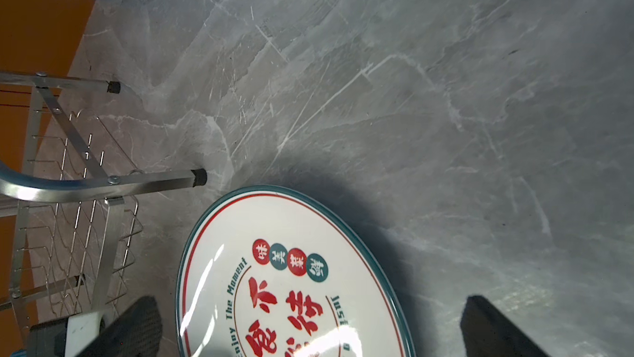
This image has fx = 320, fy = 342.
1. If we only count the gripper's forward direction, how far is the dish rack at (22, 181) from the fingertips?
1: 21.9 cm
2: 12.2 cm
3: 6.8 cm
2: 12.2 cm
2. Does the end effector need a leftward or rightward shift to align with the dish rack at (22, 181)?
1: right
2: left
2: left
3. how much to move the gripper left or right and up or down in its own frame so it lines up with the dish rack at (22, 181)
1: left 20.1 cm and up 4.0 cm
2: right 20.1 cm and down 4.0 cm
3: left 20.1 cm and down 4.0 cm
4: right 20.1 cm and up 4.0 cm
3: left 20.1 cm and down 4.0 cm
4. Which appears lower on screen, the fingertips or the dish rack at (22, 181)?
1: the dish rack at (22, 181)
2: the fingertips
2: the fingertips
